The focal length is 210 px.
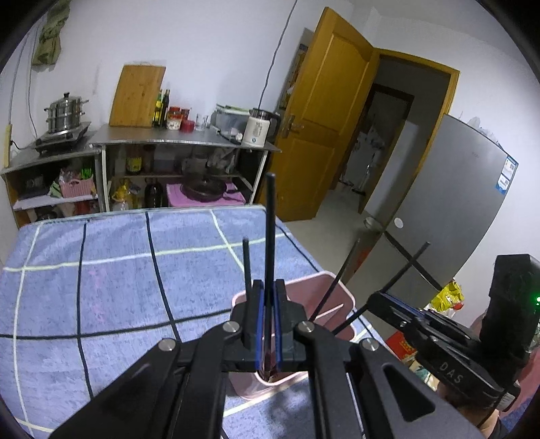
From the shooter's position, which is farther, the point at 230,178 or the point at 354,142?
the point at 354,142

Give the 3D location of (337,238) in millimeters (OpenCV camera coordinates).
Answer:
(736, 68, 2098)

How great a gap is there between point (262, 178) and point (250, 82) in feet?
2.624

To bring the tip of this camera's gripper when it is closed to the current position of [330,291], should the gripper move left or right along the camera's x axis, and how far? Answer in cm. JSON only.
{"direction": "right", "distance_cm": 6.7}

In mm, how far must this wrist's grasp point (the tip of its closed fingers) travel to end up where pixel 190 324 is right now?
222

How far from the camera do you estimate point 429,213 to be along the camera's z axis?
807 mm

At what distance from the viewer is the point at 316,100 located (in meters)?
1.289

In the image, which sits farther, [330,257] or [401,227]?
[330,257]

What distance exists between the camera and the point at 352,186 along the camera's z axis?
3549 mm

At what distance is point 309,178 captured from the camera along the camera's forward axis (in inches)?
71.33

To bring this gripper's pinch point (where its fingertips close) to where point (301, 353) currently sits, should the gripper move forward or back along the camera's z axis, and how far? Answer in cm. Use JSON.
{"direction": "back", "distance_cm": 6.2}

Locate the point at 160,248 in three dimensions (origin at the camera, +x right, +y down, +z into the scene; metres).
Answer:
(-0.218, 0.034, 0.385)

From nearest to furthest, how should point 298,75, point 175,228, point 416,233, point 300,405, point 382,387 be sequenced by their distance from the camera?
point 382,387, point 300,405, point 175,228, point 416,233, point 298,75

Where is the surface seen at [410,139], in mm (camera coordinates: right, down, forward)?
(1895, -1224, 2068)

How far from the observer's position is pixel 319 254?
69.33 inches

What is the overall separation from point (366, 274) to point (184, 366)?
130.2cm

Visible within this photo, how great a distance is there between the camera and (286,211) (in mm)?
1925

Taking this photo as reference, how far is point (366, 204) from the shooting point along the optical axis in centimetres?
287.5

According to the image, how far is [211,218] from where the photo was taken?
1.678 ft

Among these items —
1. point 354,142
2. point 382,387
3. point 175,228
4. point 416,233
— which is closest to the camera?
point 382,387

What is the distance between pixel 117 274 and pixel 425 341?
42.9 cm

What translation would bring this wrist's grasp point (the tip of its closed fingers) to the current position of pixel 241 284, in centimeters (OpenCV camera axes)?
(-4.9, 6.5, 25.5)

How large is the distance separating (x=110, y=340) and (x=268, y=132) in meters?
1.310

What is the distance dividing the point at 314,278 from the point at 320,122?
1.554 meters

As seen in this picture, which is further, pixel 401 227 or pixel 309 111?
pixel 309 111

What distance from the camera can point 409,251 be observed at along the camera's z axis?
3.028 feet

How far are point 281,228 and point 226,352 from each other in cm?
50.0
